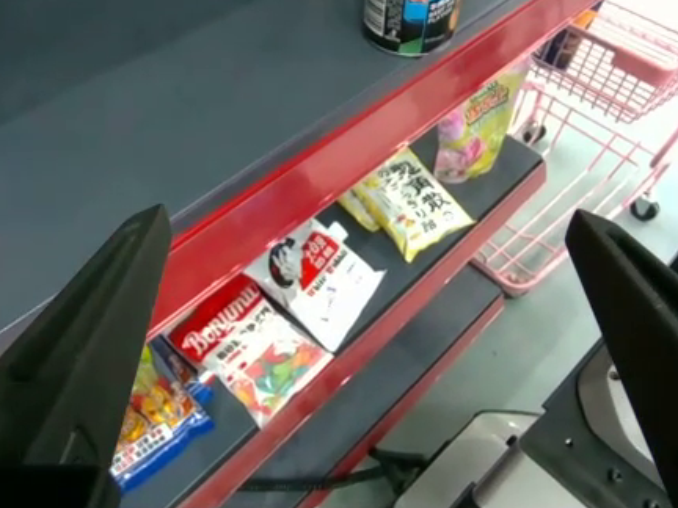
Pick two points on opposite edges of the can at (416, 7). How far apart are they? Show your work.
True size ≈ 6.2 cm
Opposite edges: (364, 7), (459, 7)
Apparent size = 459 − 364 = 95 px
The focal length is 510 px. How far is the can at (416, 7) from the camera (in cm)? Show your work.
Depth = focal length × true size ÷ apparent size = 510 × 6.2 ÷ 95 = 33.3 cm
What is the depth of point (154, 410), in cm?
58.7
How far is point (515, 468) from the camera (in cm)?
32.2
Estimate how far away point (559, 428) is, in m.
0.367
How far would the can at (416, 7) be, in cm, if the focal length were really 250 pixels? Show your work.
Depth = focal length × true size ÷ apparent size = 250 × 6.2 ÷ 95 = 16.3 cm
